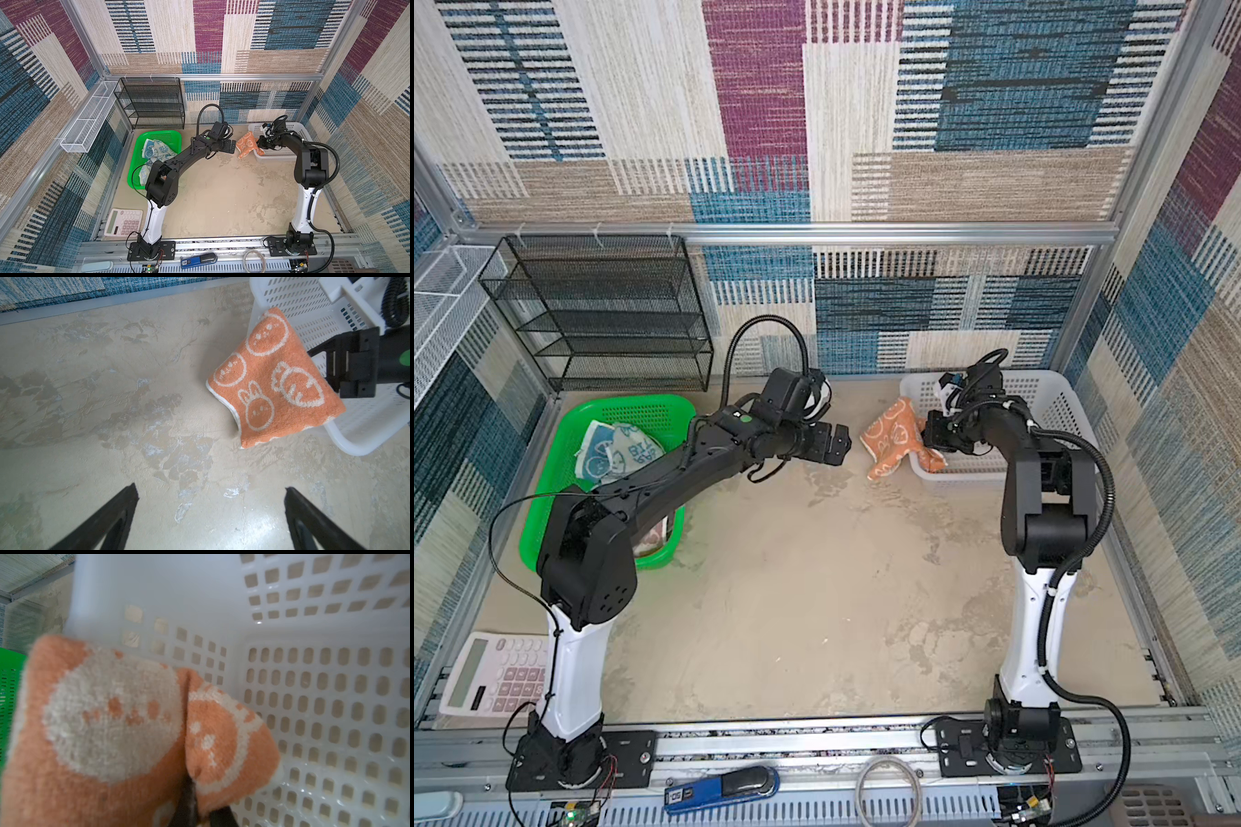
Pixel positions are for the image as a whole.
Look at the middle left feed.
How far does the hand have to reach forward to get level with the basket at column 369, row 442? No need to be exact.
about 9 centimetres
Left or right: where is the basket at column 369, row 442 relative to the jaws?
right
